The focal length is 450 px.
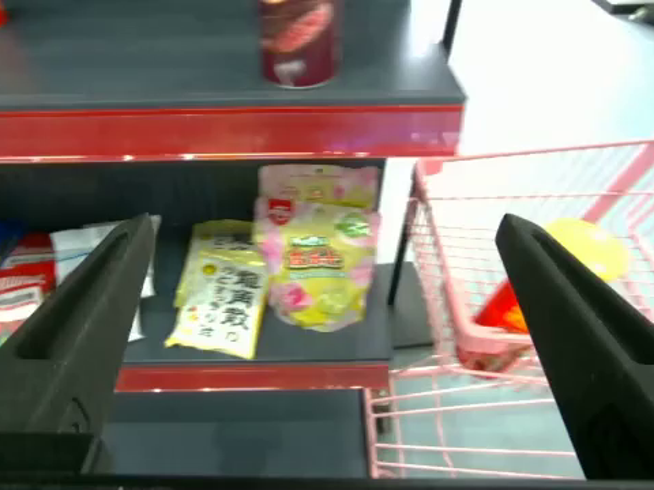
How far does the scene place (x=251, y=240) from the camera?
0.780m

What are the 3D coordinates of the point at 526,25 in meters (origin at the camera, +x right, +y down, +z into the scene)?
(1.266, -1.408, 2.956)

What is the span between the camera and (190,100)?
0.336 meters

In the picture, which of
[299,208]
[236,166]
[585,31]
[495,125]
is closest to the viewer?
[299,208]

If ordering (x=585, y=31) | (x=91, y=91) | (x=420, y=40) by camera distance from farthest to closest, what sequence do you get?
1. (x=585, y=31)
2. (x=420, y=40)
3. (x=91, y=91)

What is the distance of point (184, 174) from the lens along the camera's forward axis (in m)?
0.733

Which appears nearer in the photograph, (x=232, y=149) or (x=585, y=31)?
(x=232, y=149)

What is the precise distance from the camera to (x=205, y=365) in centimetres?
63.1

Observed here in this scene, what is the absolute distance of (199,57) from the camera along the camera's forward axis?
15.57 inches

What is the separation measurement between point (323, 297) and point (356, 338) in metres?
0.089

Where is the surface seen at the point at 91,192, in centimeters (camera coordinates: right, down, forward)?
(-41.1, -9.2, 74.3)

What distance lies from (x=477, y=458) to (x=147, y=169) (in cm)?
98.1

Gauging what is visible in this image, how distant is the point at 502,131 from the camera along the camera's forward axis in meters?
2.209

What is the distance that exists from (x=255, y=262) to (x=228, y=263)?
0.148 feet

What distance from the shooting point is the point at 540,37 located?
284.5 cm

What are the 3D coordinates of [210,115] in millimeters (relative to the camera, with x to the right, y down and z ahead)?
(-91, -101, 338)

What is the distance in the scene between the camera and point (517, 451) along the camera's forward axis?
1.086 metres

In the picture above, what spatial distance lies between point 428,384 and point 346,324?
1.967 feet

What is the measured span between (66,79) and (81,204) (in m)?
0.460

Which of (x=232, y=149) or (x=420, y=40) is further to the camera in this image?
(x=420, y=40)

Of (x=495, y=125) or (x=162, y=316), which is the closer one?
(x=162, y=316)

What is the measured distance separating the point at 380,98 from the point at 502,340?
261 mm

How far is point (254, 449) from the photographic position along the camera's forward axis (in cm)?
92.7
